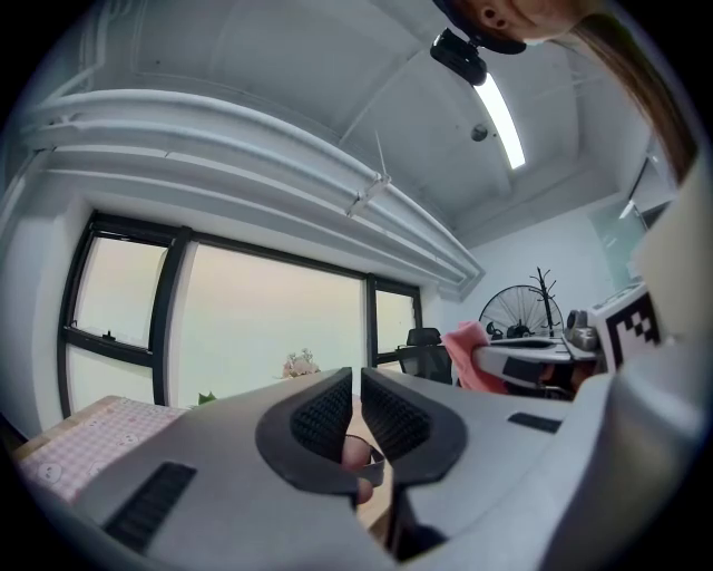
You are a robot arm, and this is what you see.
<question>Of the surface at (221,233) and the surface at (502,370), is the latter farther from the camera?</question>
<answer>No.</answer>
<question>If I'm looking through this camera, how far away is the surface at (400,307)?</question>
<answer>206 centimeters.</answer>
<question>Roughly how far is the surface at (418,185) from the surface at (238,328) in the actual scene?</question>
<answer>293 centimeters.</answer>
<question>Depth check: which is nearer the camera, the surface at (342,213) or the surface at (418,185)?</question>
<answer>The surface at (342,213).</answer>
<question>What distance is the surface at (445,190) from the camera at?</question>
<answer>236 centimeters.</answer>
<question>So how far away from us is the surface at (238,328) in this picture?</question>
<answer>108 centimeters.</answer>
<question>Estimate how far the surface at (342,213) lies from the surface at (400,307) in the physical scene.</question>
<answer>135 centimeters.</answer>
